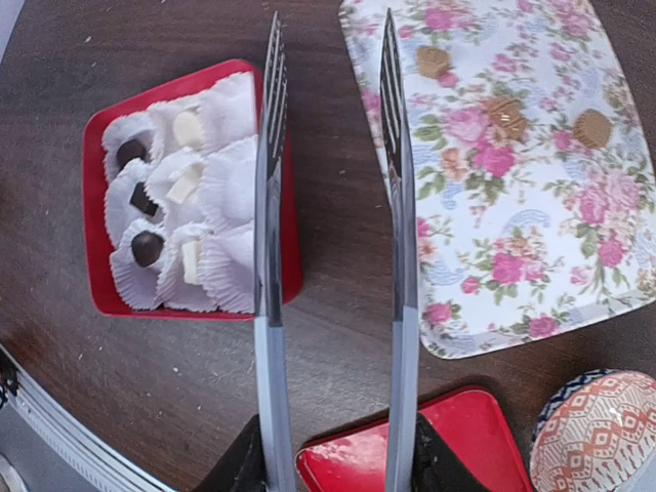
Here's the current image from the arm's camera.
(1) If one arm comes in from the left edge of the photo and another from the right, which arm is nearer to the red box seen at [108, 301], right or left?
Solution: Left
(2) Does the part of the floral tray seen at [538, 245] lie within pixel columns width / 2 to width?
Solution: Yes
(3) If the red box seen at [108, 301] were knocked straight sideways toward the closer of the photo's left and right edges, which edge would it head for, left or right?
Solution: Left
